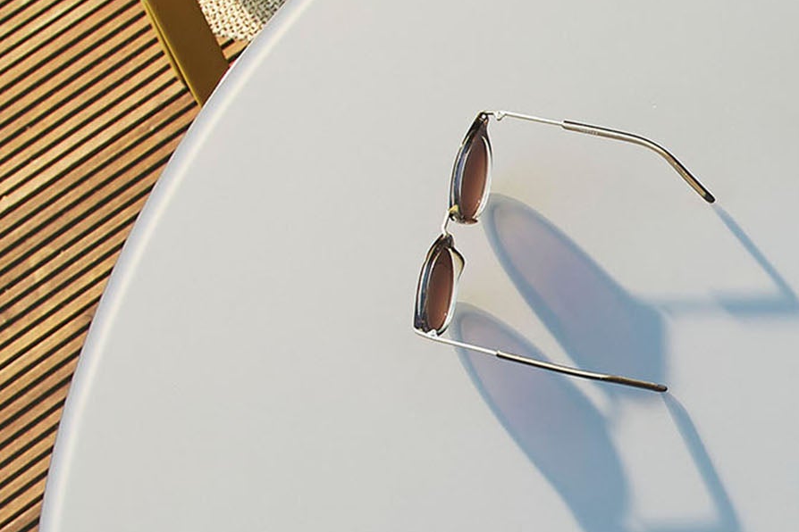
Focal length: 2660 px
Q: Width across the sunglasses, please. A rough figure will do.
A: 13 cm
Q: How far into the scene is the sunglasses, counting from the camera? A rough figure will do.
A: 142 cm
